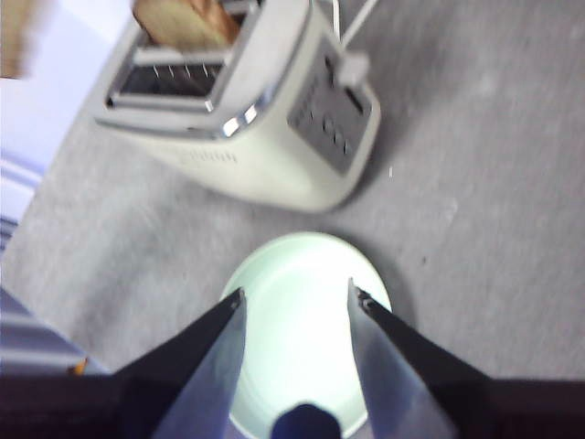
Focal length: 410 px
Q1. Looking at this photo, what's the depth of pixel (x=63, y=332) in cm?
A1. Looking through the camera, pixel (x=63, y=332) is about 61.3 centimetres away.

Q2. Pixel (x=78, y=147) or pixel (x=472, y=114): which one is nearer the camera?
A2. Looking at pixel (x=78, y=147) and pixel (x=472, y=114), the camera sits closer to pixel (x=472, y=114).

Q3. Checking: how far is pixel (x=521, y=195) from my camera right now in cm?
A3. Measured from the camera, pixel (x=521, y=195) is 35.4 centimetres away.

